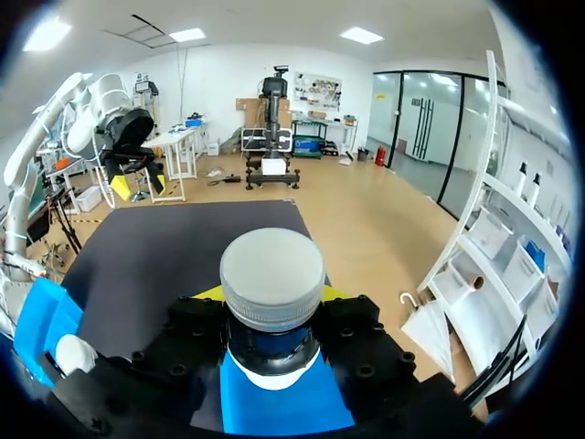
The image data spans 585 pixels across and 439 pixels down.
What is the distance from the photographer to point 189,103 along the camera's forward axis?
3.200 m

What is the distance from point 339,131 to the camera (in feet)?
13.308

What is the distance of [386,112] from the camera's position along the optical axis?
11.170ft

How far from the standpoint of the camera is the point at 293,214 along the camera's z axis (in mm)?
575

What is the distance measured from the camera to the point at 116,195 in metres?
2.062

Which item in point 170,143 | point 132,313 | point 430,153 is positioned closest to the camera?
point 132,313

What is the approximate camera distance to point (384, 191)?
2.634 metres

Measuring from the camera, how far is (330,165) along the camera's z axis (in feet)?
11.129

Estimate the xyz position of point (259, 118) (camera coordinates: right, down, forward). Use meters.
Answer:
(-0.426, -1.787, 3.286)

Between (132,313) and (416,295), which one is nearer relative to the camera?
(132,313)

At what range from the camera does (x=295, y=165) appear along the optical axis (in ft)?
10.747

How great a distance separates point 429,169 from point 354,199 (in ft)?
5.966

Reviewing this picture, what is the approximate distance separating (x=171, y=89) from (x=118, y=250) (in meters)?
4.167

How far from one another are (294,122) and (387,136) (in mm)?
2071

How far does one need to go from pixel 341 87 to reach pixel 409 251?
3795 mm

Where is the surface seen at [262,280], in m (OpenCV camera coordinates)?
(-0.006, 0.021, 0.060)

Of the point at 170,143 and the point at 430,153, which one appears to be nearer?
the point at 170,143

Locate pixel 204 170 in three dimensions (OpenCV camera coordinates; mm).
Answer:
(-1256, -705, 2902)

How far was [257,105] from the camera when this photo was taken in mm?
3268

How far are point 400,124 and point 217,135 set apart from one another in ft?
12.574

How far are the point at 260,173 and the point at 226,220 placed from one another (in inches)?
78.48

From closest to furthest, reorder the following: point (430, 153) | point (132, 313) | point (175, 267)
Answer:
point (132, 313)
point (175, 267)
point (430, 153)

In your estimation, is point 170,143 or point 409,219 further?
point 409,219
